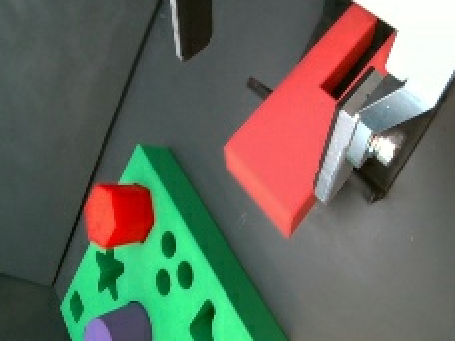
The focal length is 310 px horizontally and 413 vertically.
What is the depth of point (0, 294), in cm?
48.3
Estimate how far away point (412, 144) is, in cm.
25.6
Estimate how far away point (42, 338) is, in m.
0.473
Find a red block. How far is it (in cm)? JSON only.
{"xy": [116, 216], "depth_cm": 30.8}
